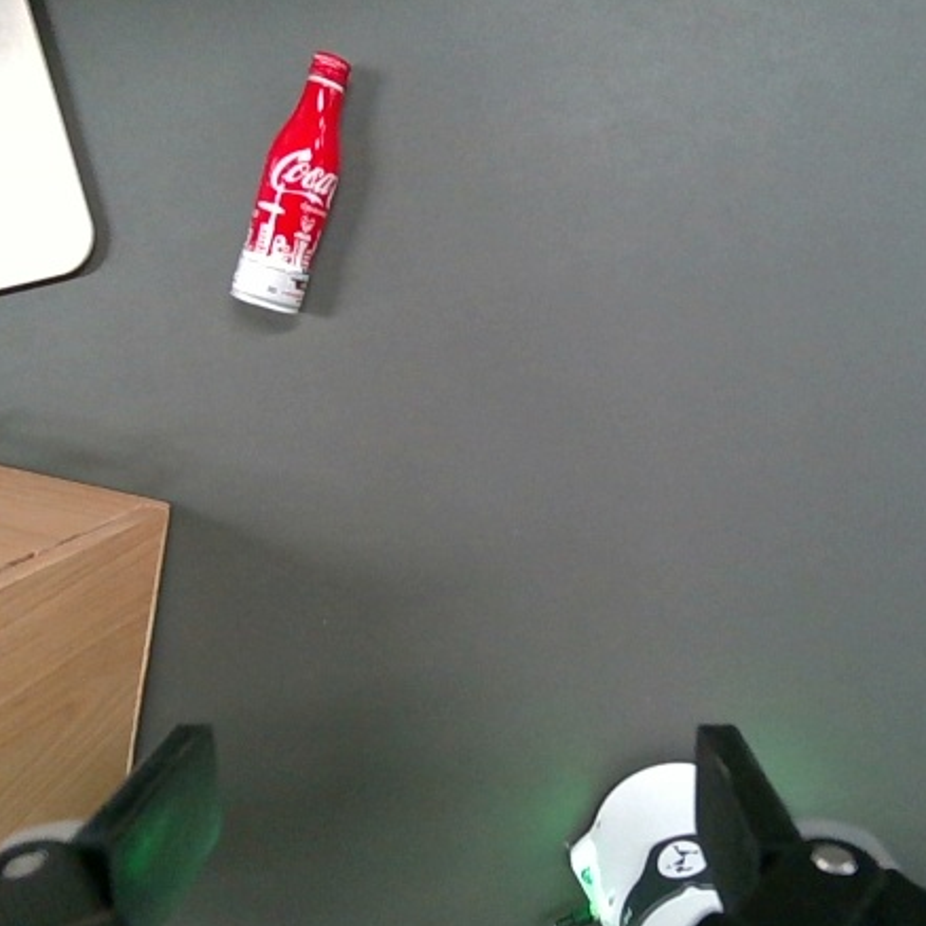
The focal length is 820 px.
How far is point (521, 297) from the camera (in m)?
0.641
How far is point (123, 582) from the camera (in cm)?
61.6
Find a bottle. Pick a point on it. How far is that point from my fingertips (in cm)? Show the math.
Where the fingertips would meet: pixel (446, 742), depth ≈ 15.5 cm
Bottle: pixel (299, 184), depth ≈ 58.8 cm
Ahead = object depth − fingertip depth = 58.8 − 15.5 = 43.3 cm
Right of the fingertips ≈ -13.4 cm
Down from the fingertips ≈ -25.4 cm
Distance = √(ahead² + right² + down²) = √(43.3² + (-13.4)² + (-25.4)²) = 52.0 cm
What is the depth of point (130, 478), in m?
0.668
